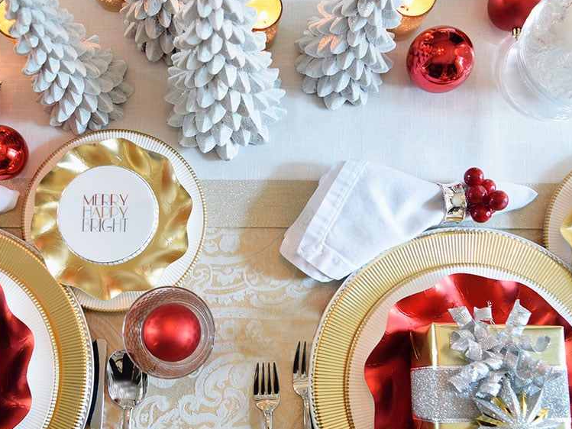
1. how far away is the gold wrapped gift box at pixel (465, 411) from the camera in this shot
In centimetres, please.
About 61.0 centimetres
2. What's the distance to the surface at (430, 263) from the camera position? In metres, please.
About 0.700 metres
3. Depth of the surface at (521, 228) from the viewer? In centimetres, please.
About 73.4 centimetres
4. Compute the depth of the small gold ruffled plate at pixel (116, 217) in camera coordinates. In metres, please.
About 0.702 metres
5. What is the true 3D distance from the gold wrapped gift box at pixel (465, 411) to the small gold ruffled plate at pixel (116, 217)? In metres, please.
About 0.392 metres
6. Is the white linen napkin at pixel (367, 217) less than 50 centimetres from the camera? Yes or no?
No
